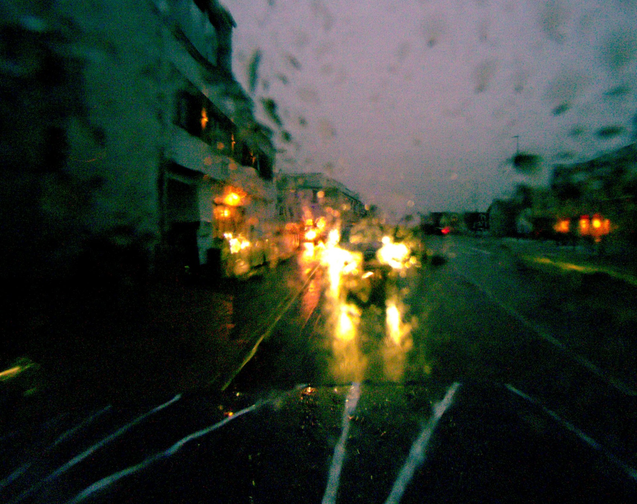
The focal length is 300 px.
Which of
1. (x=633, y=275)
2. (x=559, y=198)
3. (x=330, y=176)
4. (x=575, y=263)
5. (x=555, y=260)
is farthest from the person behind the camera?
(x=330, y=176)

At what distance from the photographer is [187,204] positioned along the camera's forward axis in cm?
1083

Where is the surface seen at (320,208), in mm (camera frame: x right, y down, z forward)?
(602, -8654, 58447)

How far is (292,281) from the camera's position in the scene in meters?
9.83

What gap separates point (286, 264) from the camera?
549 inches

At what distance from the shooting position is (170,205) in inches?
425

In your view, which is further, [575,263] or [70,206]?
[575,263]

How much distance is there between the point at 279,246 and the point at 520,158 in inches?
785

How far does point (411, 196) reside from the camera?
12.7 m

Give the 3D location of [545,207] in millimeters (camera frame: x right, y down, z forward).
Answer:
(39129, -7552, 46085)

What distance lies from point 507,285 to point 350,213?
6459 centimetres

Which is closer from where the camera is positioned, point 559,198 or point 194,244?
point 194,244

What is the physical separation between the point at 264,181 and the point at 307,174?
1672 inches

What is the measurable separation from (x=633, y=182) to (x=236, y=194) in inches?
1632

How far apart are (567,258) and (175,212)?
50.5 ft

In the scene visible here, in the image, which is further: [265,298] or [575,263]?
[575,263]

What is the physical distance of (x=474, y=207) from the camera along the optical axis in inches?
1793

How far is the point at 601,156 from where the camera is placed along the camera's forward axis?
39.5m

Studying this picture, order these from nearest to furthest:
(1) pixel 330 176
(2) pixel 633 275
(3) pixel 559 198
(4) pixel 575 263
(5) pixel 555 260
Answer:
(2) pixel 633 275 < (4) pixel 575 263 < (5) pixel 555 260 < (3) pixel 559 198 < (1) pixel 330 176

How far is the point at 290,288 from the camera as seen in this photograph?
872 centimetres

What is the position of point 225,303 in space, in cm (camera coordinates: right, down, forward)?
(-203, 115, 710)

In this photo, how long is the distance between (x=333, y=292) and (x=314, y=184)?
52.5m

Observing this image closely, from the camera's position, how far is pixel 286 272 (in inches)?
462
